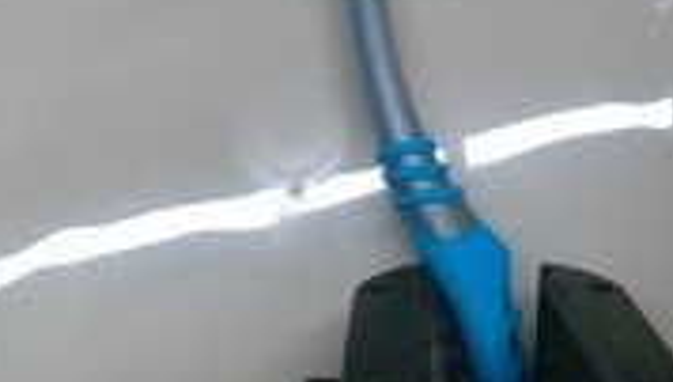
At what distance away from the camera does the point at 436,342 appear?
0.099 m

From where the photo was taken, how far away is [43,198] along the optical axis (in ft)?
0.396

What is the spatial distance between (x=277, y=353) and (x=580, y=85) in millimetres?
57

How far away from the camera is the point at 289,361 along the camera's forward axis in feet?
0.370

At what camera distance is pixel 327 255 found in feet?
0.378

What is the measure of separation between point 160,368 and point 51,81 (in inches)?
1.75

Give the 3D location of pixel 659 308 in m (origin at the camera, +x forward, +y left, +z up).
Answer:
(0.109, -0.045, -0.016)

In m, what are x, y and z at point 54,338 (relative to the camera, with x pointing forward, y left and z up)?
(0.117, 0.039, -0.021)

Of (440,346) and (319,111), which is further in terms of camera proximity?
(319,111)

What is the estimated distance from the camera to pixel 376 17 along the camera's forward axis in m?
0.115

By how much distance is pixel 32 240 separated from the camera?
0.120 meters

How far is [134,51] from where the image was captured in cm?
12.4

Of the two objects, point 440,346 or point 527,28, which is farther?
point 527,28

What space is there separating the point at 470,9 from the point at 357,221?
0.114 feet

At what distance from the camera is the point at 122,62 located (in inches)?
4.86

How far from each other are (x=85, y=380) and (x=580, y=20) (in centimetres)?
8.7

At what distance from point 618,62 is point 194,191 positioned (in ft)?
0.207

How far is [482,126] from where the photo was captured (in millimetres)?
116

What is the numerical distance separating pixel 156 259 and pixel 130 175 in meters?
0.013

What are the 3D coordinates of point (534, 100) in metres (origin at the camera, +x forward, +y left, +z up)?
(0.116, -0.028, 0.013)
